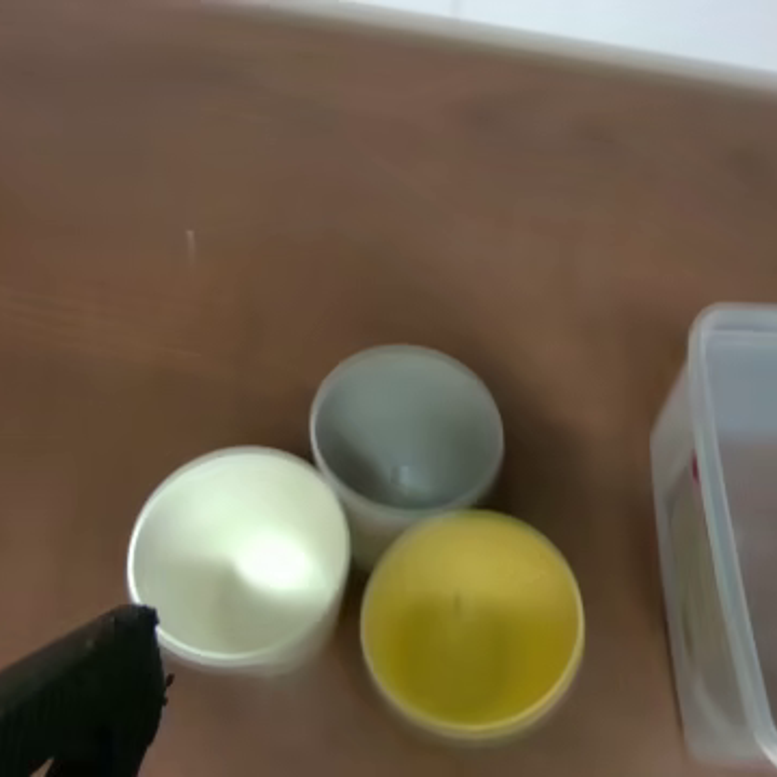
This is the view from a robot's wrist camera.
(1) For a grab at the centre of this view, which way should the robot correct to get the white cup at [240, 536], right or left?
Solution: left
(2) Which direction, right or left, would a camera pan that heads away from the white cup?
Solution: right
